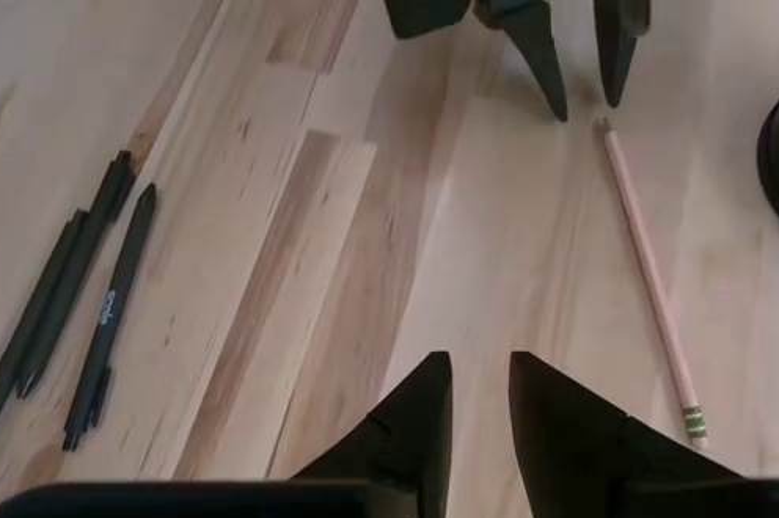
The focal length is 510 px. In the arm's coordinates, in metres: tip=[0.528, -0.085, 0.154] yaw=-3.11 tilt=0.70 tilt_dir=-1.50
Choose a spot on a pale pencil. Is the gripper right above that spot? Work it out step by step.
Pale pencil: at (625, 186)
Going straight down, the gripper lands at: (465, 425)
Error right in the image ≈ 0.092 m
Error up in the image ≈ 0.131 m
Image right, in the arm's axes = (cos(yaw), sin(yaw)) = (cos(-3.11), sin(-3.11)) = (-1.000, -0.032)
Image up, in the arm's axes = (-sin(yaw), cos(yaw)) = (0.032, -1.000)
Move = error right · image right + error up · image up = 0.092 · (-1.000, -0.032) + 0.131 · (0.032, -1.000) = (-0.088, -0.134) m
Target = tip + move = (0.528, -0.085) + (-0.088, -0.134) = (0.440, -0.219) m
Length of the move = √((-0.088)² + (-0.134)²) = 0.160 m
Lined up (within 0.02 m)? 0.160 ≥ 0.02, so no
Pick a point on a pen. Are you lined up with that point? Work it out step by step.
Pen: at (95, 375)
Going straight down, the gripper lands at: (465, 425)
Error right in the image ≈ -0.191 m
Error up in the image ≈ 0.022 m
Image right, in the arm's axes = (cos(yaw), sin(yaw)) = (cos(-3.11), sin(-3.11)) = (-1.000, -0.032)
Image up, in the arm's axes = (-sin(yaw), cos(yaw)) = (0.032, -1.000)
Move = error right · image right + error up · image up = -0.191 · (-1.000, -0.032) + 0.022 · (0.032, -1.000) = (0.192, -0.016) m
Target = tip + move = (0.528, -0.085) + (0.192, -0.016) = (0.720, -0.101) m
Length of the move = √(0.192² + (-0.016)²) = 0.193 m
Lined up (within 0.02 m)? 0.193 ≥ 0.02, so no
